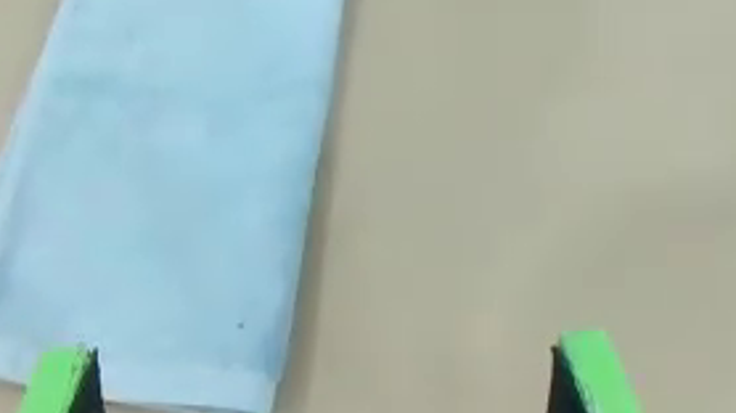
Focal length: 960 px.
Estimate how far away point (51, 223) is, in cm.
47.5
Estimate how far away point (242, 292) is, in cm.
45.2
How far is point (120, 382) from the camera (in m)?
0.43
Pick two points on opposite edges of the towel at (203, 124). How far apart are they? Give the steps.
Real span ≈ 16.5 cm
Edges: (28, 95), (318, 144)
Apparent span = sqrt((318 - 28)^2 + (144 - 95)^2) = 294 px
